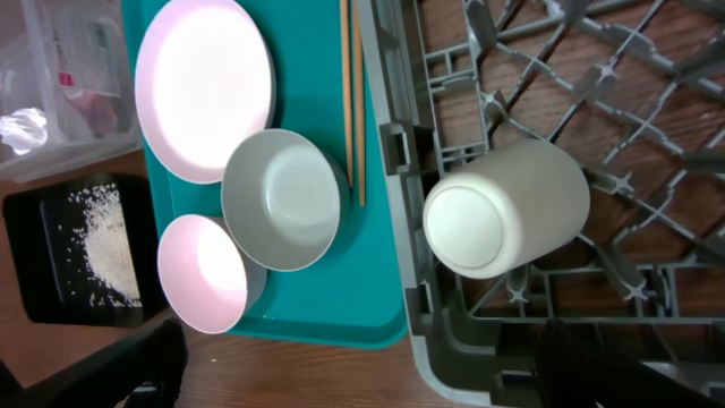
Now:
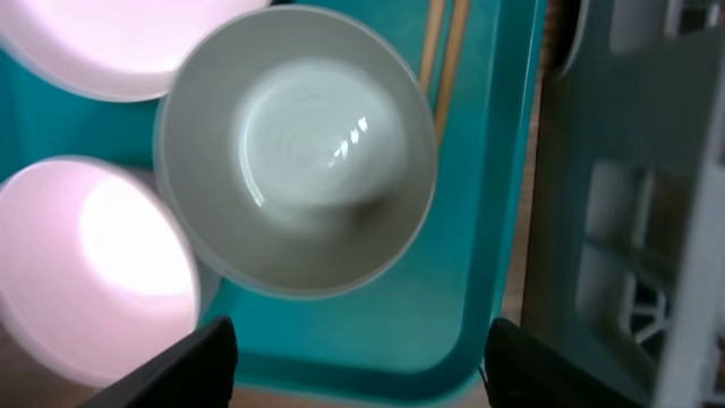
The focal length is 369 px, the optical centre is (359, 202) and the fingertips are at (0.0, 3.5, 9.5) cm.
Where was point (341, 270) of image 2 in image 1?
[306, 256]
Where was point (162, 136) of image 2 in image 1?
[221, 199]
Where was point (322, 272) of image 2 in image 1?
[300, 258]
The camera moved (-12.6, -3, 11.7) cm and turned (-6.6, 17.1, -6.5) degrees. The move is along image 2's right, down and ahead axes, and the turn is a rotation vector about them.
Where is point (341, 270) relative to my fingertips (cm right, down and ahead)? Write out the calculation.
Match in image 1: (306, 256)
Lens distortion: small
With the camera's turn undone = (306, 256) rotated by (6.6, -17.1, 6.5) degrees = (182, 202)
Shift in x = 182 - 341 = -159 px
Pixels from centre = 182 - 359 = -177 px
Depth = (focal length × move right - pixels from centre × move ahead) / shift = (369 × (-12.6) - (-177) × 11.7) / (-159) = (-4649.4 - (-2070.9)) / (-159) = -2578.5 / (-159) = 16.2 cm
Right of the camera = (x - centre x) × depth / focal length = (341 - 359) × 16.2 / 369 = -0.8 cm
Down from the camera = (y - centre y) × depth / focal length = (270 - 202) × 16.2 / 369 = 3.0 cm
From the fingertips = (right, down, depth) - fingertips = (-0.8, 3.0, 16.2) - (0.0, 3.5, 9.5) = (-0.8, -0.5, 6.7) cm
Between the fingers? no
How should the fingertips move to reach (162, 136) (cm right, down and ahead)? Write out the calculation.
Match in image 1: (221, 199)
Lens distortion: small
With the camera's turn undone = (221, 199) rotated by (6.6, -17.1, 6.5) degrees = (77, 126)
Shift in x = 77 - 162 = -85 px
Pixels from centre = 77 - 359 = -282 px
Depth = (focal length × move right - pixels from centre × move ahead) / shift = (369 × (-12.6) - (-282) × 11.7) / (-85) = (-4649.4 - (-3299.4)) / (-85) = -1350 / (-85) = 15.9 cm
Right of the camera = (x - centre x) × depth / focal length = (162 - 359) × 15.9 / 369 = -8.5 cm
Down from the camera = (y - centre y) × depth / focal length = (136 - 202) × 15.9 / 369 = -2.8 cm
From the fingertips = (right, down, depth) - fingertips = (-8.5, -2.8, 15.9) - (0.0, 3.5, 9.5) = (-8.5, -6.3, 6.4) cm
Between the fingers? no
